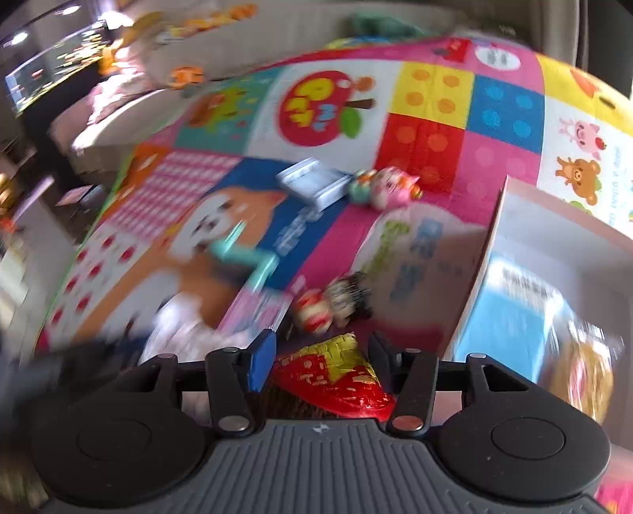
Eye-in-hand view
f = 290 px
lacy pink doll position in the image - no lacy pink doll in this image
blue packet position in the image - (510, 316)
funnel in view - no
